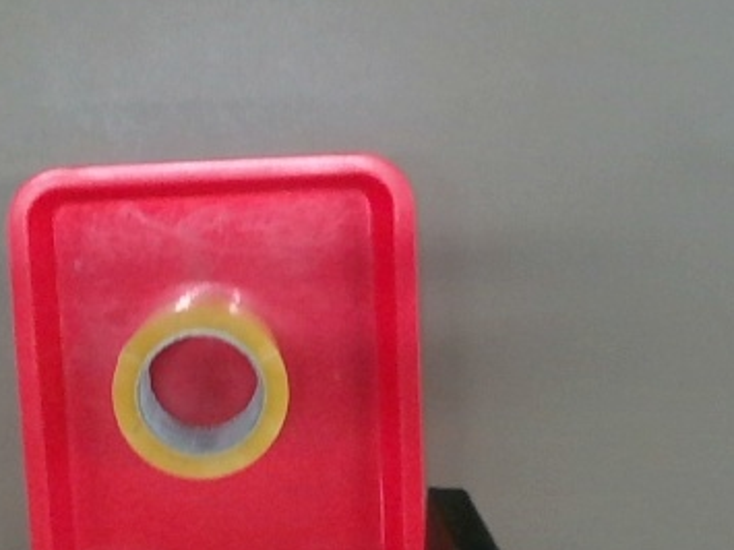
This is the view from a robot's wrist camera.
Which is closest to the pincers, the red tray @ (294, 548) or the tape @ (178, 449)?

tape

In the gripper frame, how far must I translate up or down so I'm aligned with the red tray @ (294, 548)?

down 0.220 m

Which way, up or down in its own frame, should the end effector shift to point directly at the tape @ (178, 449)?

down

